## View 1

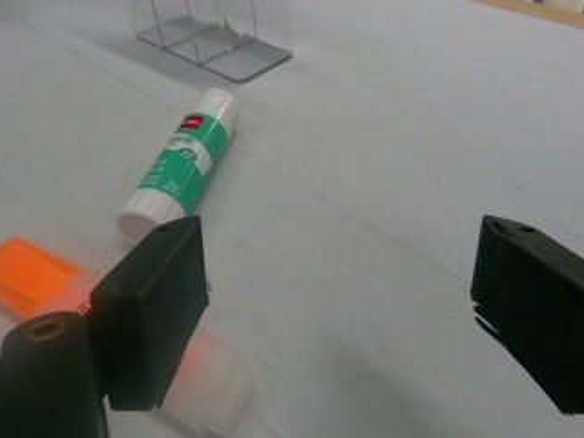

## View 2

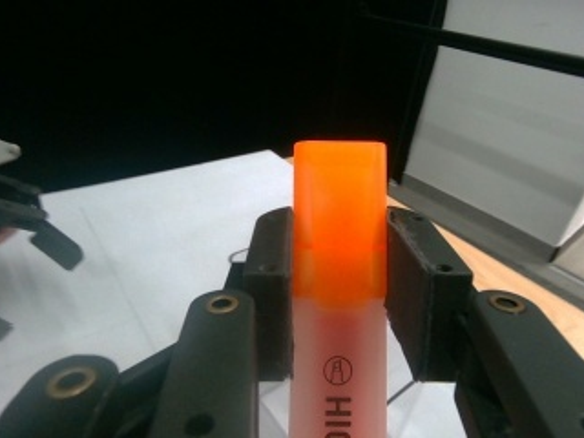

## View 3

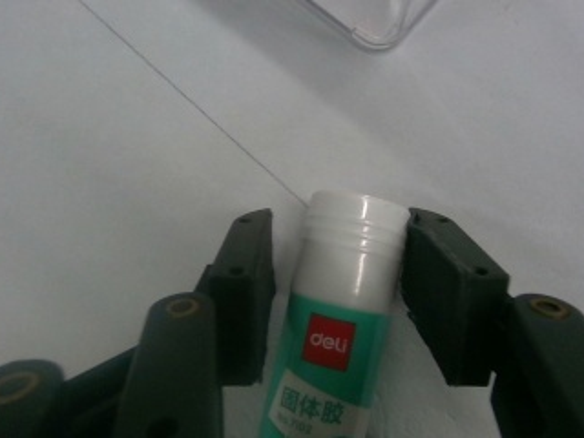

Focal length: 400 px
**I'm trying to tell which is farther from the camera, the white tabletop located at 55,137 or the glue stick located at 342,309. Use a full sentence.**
In this photo, of the white tabletop located at 55,137 and the glue stick located at 342,309, the more distant one is the white tabletop.

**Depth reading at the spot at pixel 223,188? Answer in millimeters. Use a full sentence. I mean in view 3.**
The camera depth at the spot at pixel 223,188 is 119 mm.

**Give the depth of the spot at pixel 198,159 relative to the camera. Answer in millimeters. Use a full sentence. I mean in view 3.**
The camera sees the spot at pixel 198,159 at a depth of 121 mm.

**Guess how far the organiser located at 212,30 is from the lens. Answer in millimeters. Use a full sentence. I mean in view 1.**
The distance between the lens and the organiser located at 212,30 is 257 mm.

